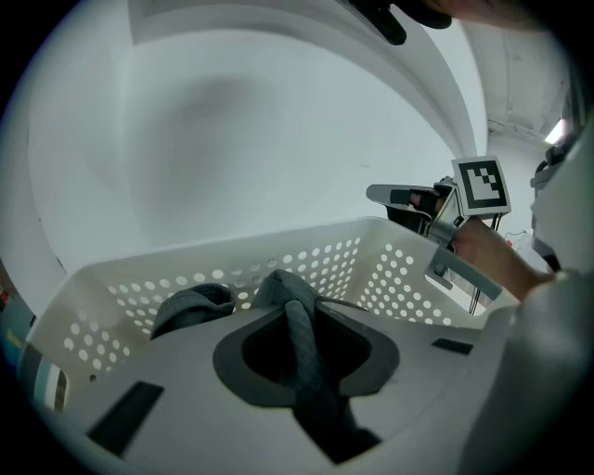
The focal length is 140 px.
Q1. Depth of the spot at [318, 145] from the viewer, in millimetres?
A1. It's roughly 290 millimetres from the lens.

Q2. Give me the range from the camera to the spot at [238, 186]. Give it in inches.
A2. Maybe 10.3 inches.

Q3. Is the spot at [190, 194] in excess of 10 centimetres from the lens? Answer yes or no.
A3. yes

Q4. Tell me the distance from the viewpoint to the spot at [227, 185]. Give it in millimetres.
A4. Looks like 253 millimetres.

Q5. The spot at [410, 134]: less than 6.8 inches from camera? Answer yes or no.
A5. no

